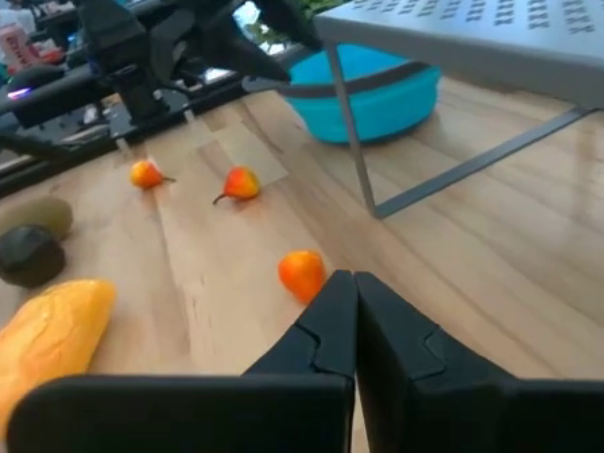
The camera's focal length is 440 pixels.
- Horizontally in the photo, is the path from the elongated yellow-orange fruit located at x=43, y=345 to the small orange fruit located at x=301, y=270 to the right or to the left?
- right
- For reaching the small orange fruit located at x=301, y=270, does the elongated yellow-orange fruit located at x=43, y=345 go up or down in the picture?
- up
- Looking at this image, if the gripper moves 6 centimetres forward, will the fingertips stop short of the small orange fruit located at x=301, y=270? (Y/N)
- Y
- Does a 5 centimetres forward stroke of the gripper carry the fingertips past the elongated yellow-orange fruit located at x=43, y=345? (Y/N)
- N
